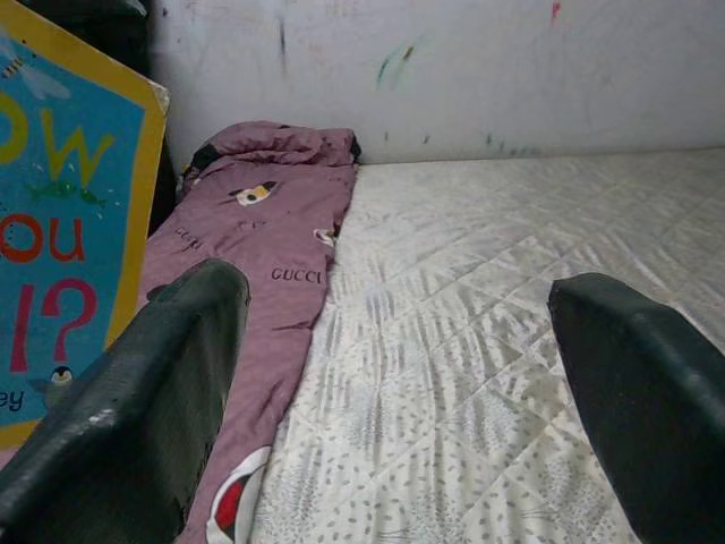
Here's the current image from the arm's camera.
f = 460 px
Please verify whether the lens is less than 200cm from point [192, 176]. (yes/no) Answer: yes
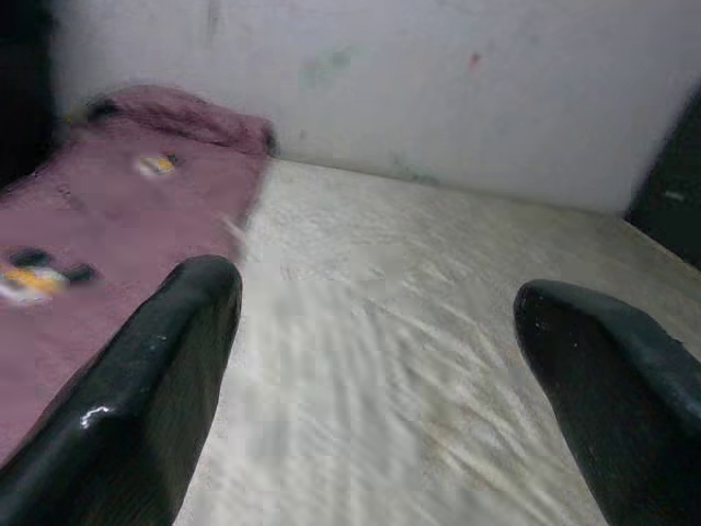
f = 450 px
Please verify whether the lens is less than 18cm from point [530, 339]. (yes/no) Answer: yes
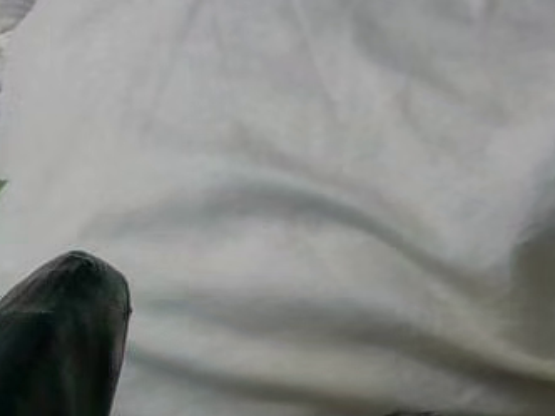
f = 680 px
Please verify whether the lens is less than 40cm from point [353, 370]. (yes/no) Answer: yes
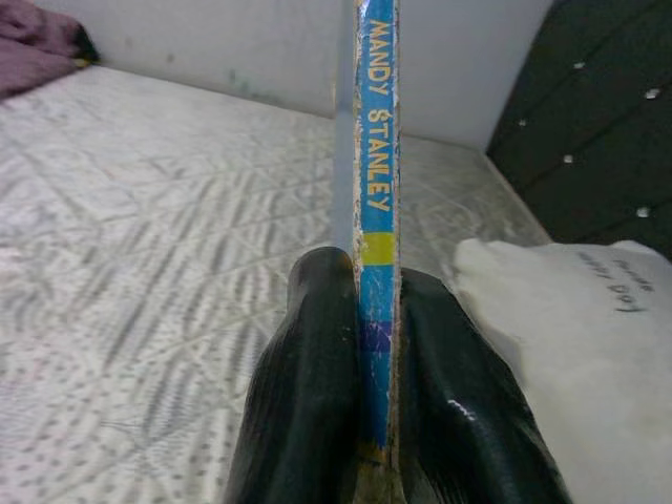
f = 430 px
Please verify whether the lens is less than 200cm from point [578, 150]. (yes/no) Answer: yes
